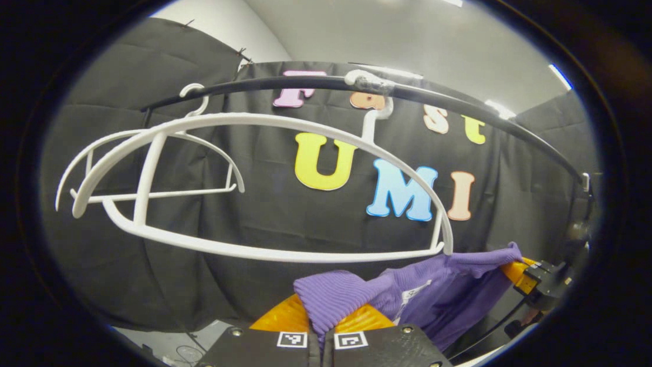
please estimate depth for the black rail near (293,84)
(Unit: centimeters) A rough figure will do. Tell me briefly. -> The depth is 19 cm.
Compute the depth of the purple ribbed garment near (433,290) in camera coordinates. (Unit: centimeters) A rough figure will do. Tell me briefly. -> Looks like 15 cm.
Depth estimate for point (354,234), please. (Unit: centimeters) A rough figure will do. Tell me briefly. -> Maybe 93 cm.
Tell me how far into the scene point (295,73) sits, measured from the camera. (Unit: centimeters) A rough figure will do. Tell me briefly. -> It's about 110 cm away.
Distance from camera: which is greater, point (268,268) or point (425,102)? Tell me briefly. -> Point (268,268).
